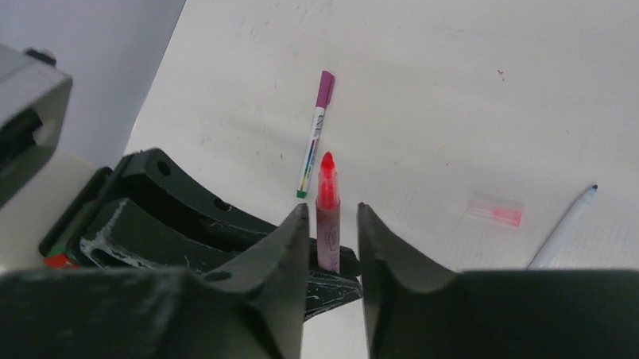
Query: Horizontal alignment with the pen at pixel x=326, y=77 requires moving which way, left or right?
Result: left
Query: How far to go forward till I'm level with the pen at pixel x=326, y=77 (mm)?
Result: 235 millimetres
